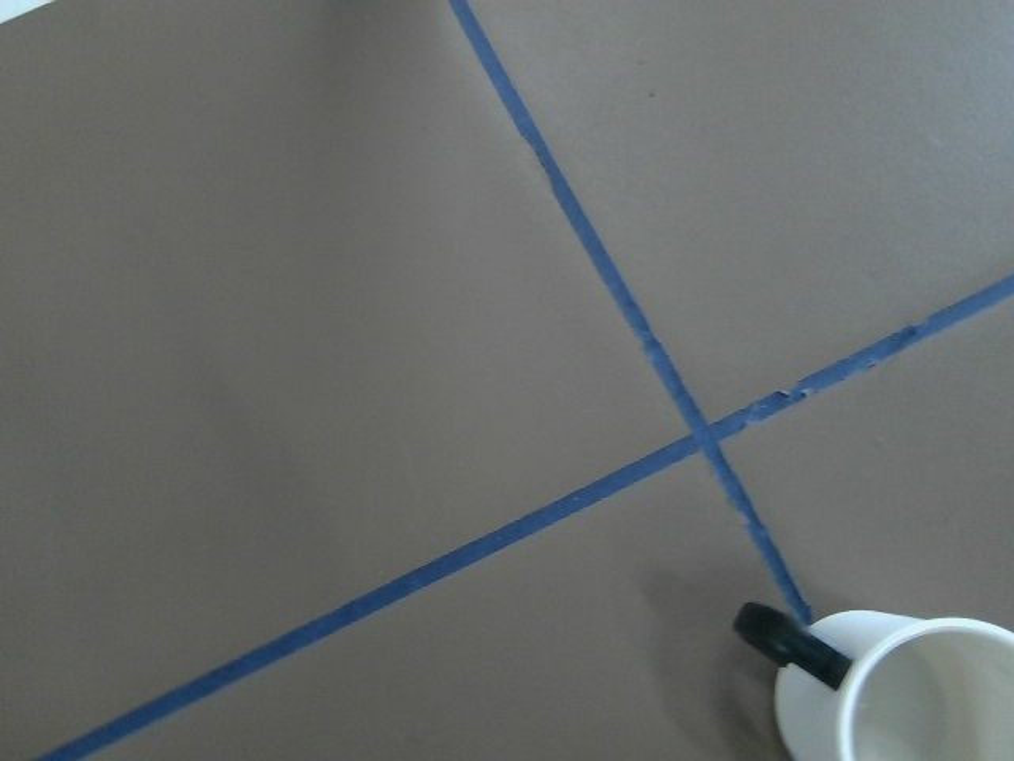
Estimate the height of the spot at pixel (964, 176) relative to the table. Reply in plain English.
Its height is 0 mm.

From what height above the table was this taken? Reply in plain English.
It's 381 mm up.

